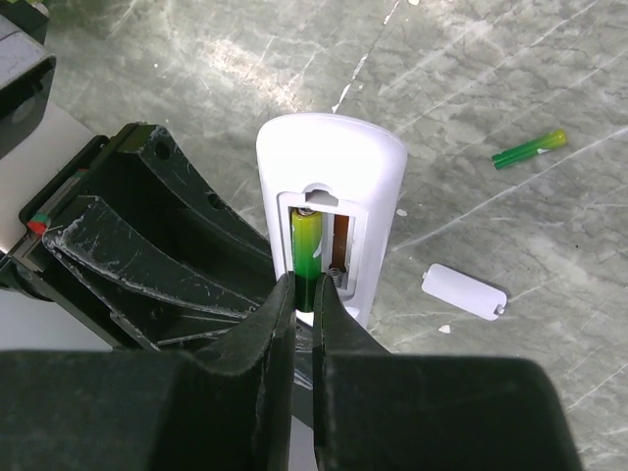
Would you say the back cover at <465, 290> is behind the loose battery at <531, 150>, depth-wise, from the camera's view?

yes

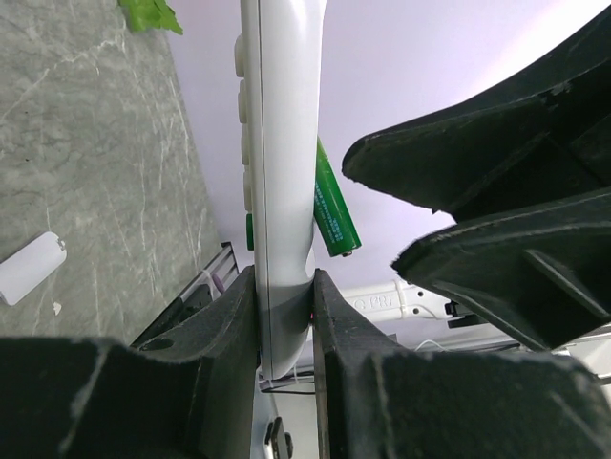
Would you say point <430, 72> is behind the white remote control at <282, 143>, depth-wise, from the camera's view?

yes

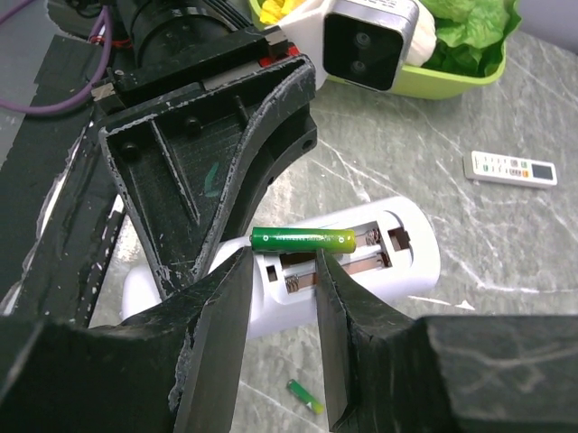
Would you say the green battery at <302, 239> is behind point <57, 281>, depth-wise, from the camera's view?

no

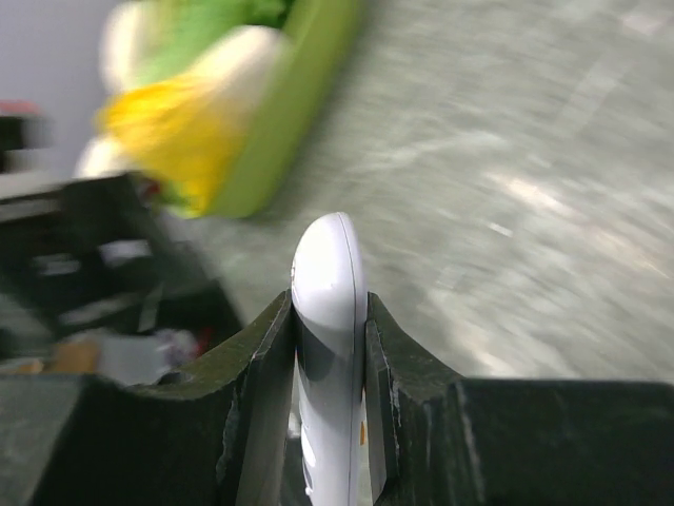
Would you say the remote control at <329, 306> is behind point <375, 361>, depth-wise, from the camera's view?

yes

